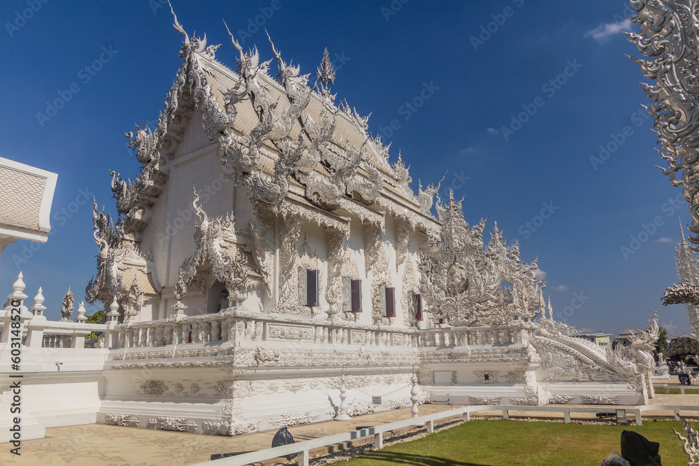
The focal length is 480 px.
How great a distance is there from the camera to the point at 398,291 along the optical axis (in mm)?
15188

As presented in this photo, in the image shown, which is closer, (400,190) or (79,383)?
(79,383)

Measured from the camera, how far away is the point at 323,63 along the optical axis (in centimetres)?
1855

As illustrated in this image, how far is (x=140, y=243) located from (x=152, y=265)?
1.06m

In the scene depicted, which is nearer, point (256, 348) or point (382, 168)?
point (256, 348)

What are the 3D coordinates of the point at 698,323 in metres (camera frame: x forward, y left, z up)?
(25.16, -18.30, -4.73)

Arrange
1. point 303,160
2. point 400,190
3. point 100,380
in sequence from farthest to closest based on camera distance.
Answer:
point 400,190 → point 303,160 → point 100,380

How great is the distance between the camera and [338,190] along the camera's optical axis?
1162 cm

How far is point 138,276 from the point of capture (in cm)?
1160

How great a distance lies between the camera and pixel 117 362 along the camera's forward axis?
9109 millimetres

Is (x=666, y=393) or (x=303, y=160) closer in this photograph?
(x=303, y=160)

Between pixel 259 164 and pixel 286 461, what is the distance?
724 centimetres

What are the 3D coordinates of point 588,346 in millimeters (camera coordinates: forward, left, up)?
(10438, -5206, -2462)

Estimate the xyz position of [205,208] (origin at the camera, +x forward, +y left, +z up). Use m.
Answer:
(11.75, 3.52, 0.60)

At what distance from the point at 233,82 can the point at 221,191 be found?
12.5 feet

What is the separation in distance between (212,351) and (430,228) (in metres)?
10.6

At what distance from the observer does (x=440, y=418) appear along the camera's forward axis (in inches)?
319

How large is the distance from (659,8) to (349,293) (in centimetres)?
997

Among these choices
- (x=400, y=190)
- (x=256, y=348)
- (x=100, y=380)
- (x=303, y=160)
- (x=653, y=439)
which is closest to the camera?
(x=653, y=439)

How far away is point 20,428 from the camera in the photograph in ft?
22.9

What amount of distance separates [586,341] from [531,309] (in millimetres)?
1340

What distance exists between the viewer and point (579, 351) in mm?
10414

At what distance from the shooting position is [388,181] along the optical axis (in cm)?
1748
